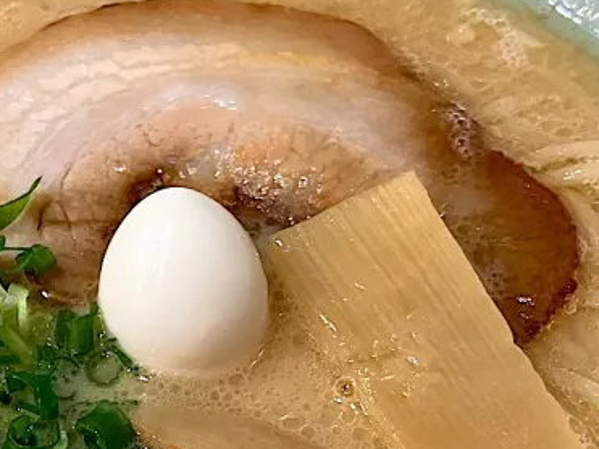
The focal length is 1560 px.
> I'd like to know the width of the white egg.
26mm
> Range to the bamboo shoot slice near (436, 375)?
236mm
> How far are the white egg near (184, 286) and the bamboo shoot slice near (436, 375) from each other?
40mm
